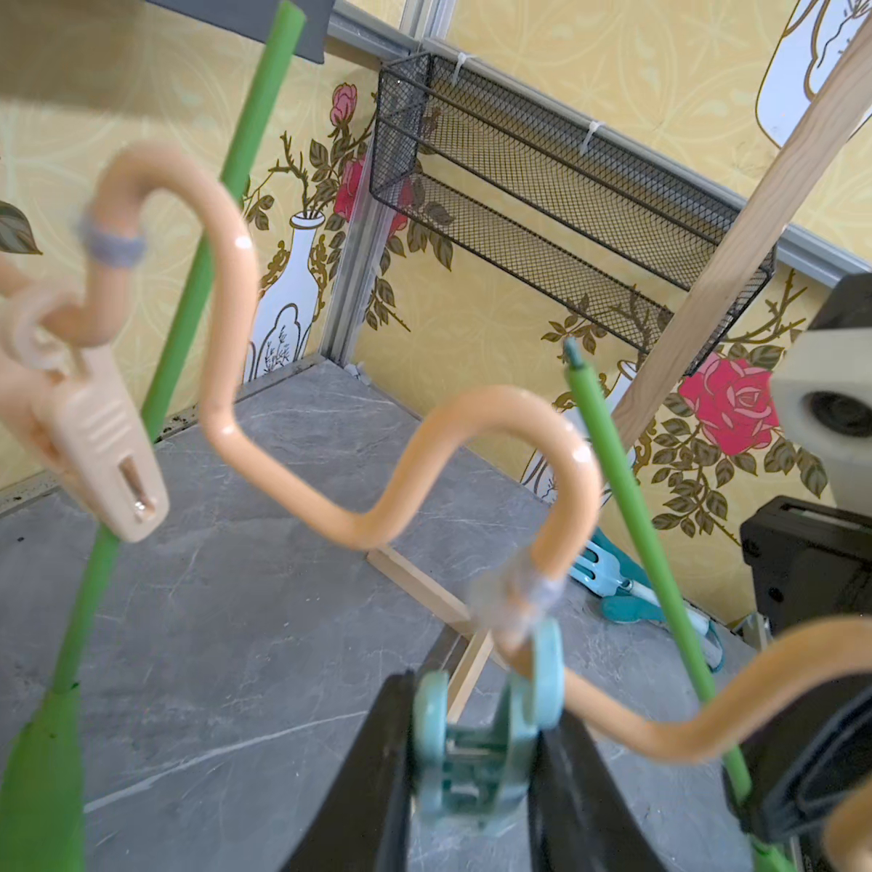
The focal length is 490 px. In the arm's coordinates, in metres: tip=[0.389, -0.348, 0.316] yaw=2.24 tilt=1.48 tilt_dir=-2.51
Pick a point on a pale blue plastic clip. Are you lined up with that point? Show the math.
Pale blue plastic clip: pixel (519, 705)
Where the gripper would land if it went straight down: (463, 698)
Error right in the picture ≈ 0.002 m
Error up in the picture ≈ -0.010 m
Picture right, in the arm's axes = (cos(yaw), sin(yaw)) = (cos(2.24), sin(2.24)) = (-0.620, 0.784)
Picture up, in the arm's axes = (-sin(yaw), cos(yaw)) = (-0.784, -0.620)
Move = error right * picture right + error up * picture up = 0.002 * (-0.620, 0.784) + (-0.010) * (-0.784, -0.620) = (0.007, 0.008) m
Goal = tip + move = (0.389, -0.348) + (0.007, 0.008) = (0.396, -0.340) m
Length of the move = sqrt(0.007^2 + 0.008^2) = 0.011 m
Lined up (within 0.02 m)? 0.011 < 0.02, so yes
